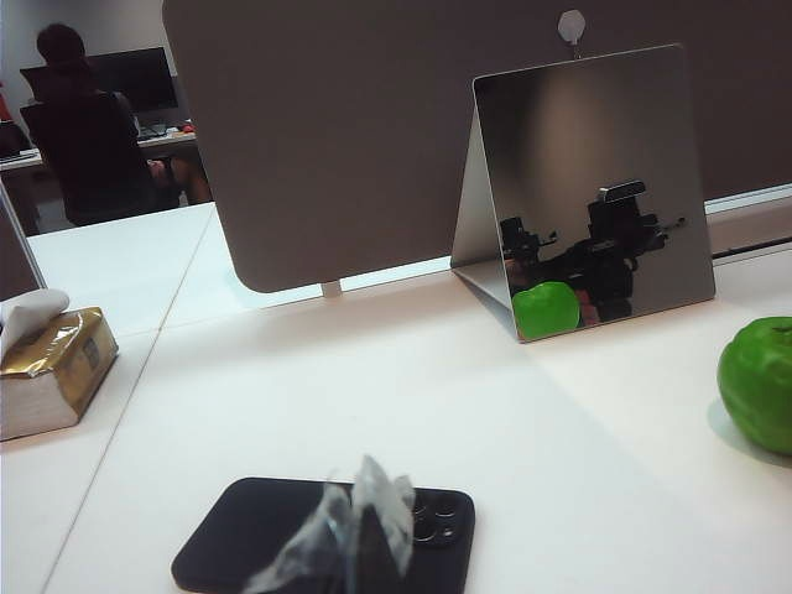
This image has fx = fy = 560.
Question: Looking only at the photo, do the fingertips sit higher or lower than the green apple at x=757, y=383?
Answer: Lower.

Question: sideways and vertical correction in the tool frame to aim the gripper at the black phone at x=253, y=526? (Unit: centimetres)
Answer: Left by 8.2 centimetres and down by 19.8 centimetres.

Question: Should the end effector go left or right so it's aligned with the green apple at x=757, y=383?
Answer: Right.

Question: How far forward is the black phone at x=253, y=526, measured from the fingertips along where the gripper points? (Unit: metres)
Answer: Approximately 0.159 metres.

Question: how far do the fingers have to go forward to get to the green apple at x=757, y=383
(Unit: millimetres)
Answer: Approximately 191 millimetres.

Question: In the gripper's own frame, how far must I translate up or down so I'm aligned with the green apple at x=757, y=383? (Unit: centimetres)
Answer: Down by 11.5 centimetres.

